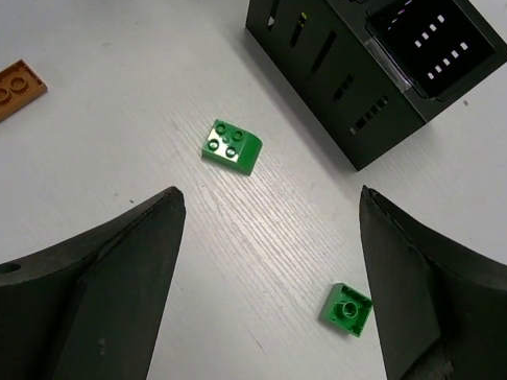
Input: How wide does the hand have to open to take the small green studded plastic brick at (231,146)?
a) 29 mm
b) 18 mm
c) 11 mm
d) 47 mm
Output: d) 47 mm
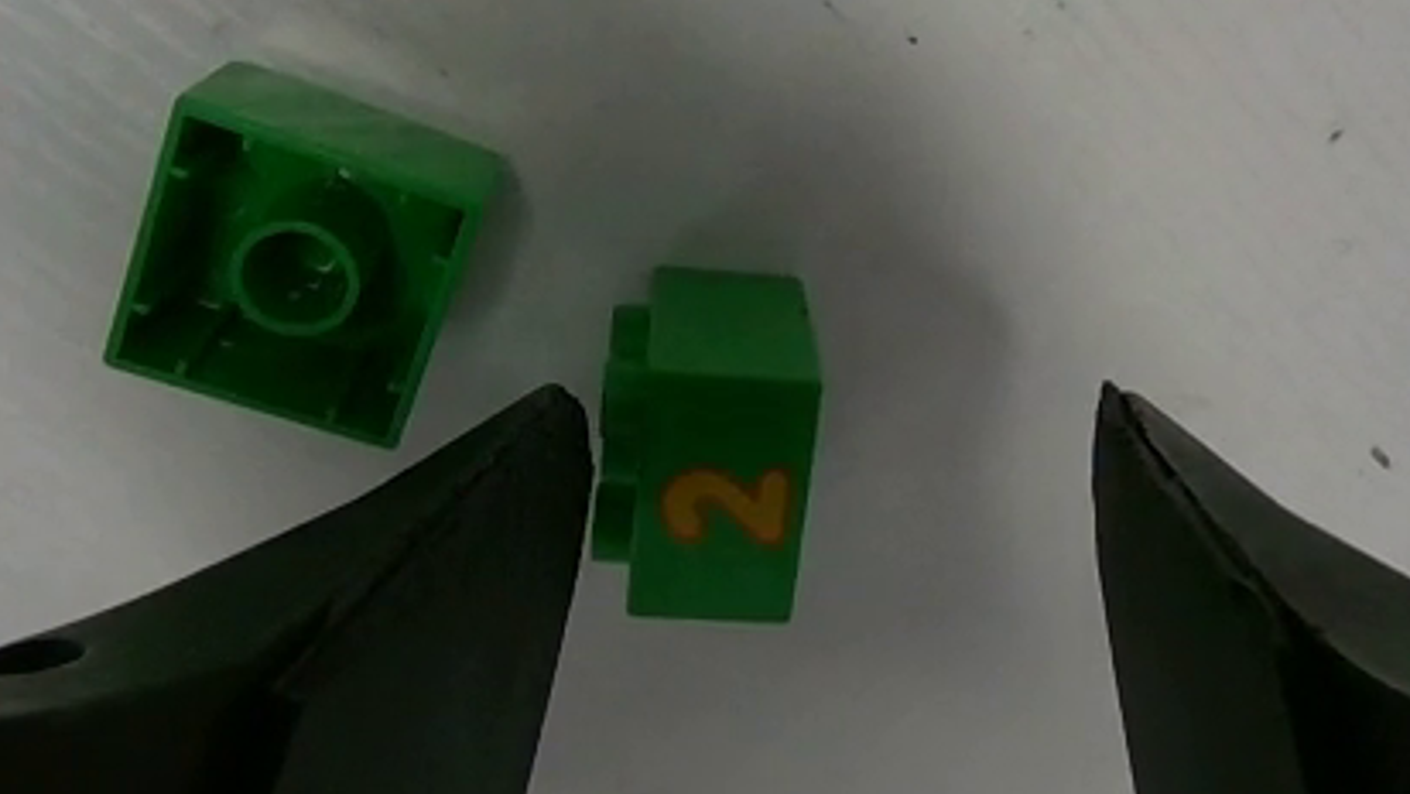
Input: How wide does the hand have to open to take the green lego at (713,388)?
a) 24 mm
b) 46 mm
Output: a) 24 mm
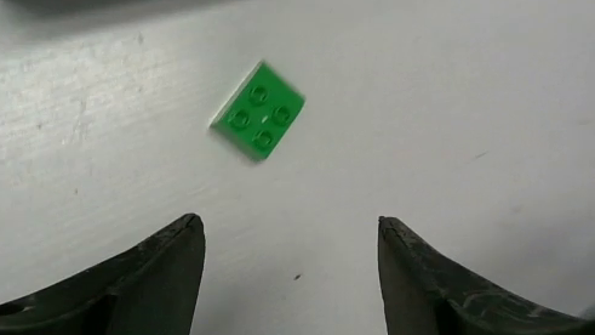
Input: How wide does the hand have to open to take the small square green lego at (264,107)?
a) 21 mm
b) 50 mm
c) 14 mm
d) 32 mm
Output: d) 32 mm
